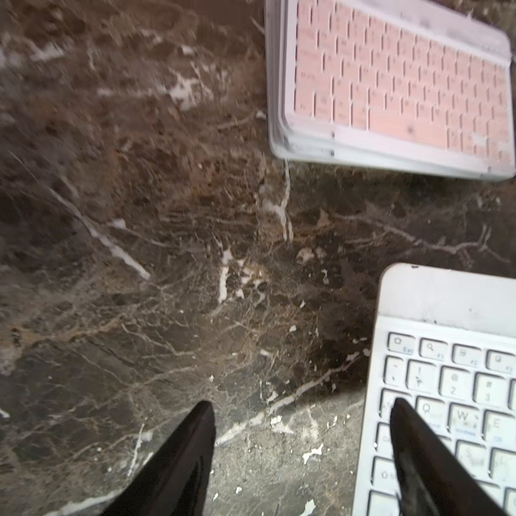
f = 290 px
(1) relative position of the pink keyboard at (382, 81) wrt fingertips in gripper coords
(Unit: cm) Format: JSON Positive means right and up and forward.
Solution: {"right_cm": 6.9, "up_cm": 9.7, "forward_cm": 21.4}
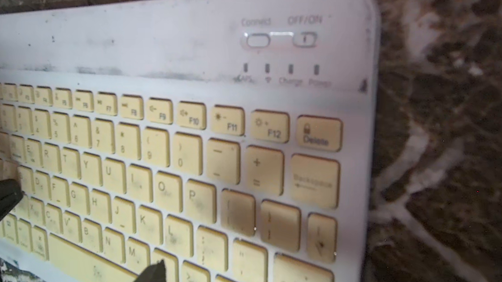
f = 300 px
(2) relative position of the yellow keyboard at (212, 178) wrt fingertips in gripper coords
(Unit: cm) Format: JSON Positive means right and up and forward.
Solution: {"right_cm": -1.9, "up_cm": 1.5, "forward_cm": 2.6}
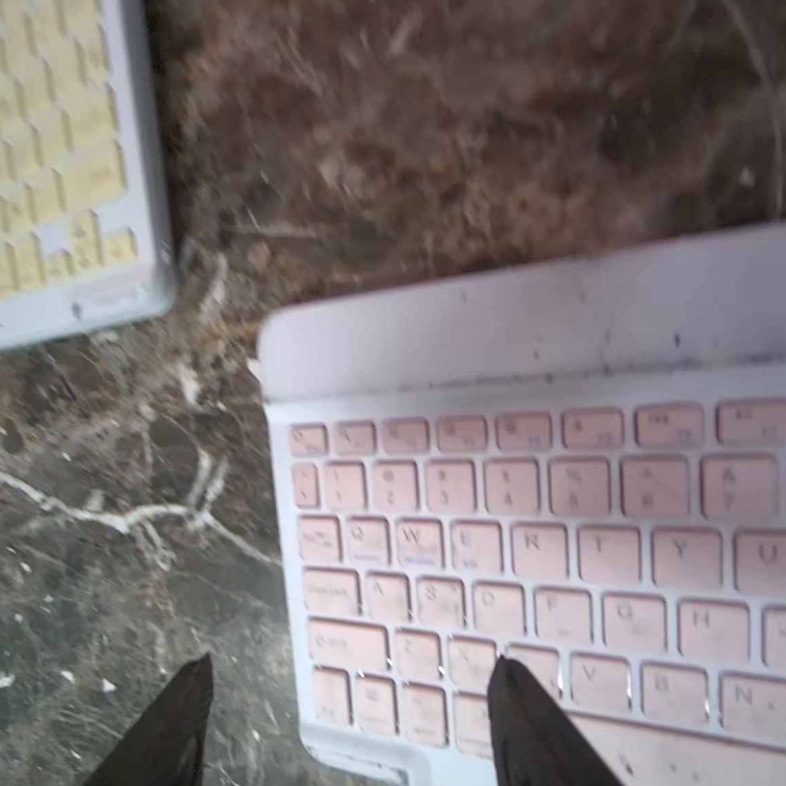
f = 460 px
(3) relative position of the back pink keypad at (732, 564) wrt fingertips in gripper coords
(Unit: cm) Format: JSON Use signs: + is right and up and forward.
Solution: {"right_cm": 9.5, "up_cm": 0.7, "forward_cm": 2.5}
